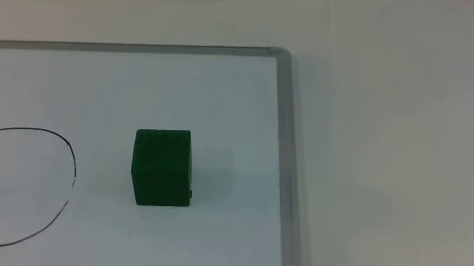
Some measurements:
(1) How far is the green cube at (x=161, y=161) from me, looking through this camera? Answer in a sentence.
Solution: From the lens, the green cube at (x=161, y=161) is about 43.3 centimeters away.
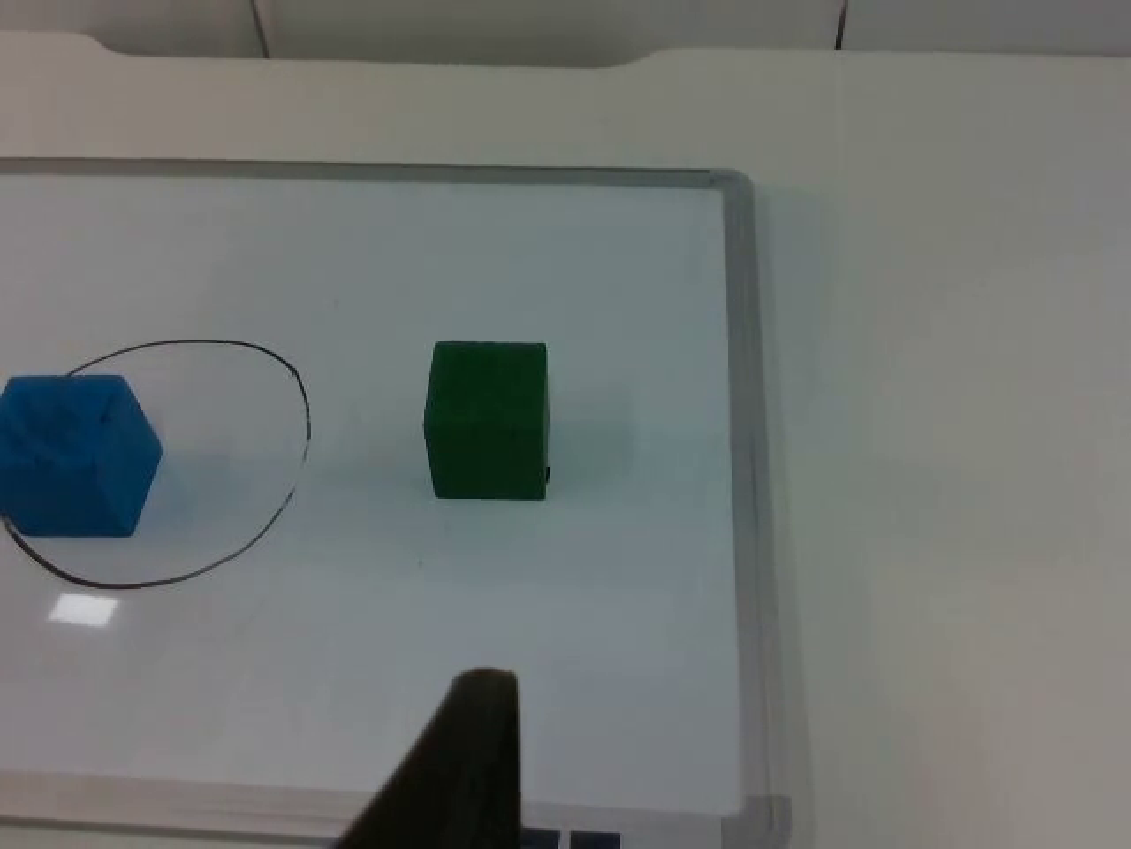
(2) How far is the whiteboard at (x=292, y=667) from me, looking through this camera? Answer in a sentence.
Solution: From the lens, the whiteboard at (x=292, y=667) is about 42.2 centimeters away.
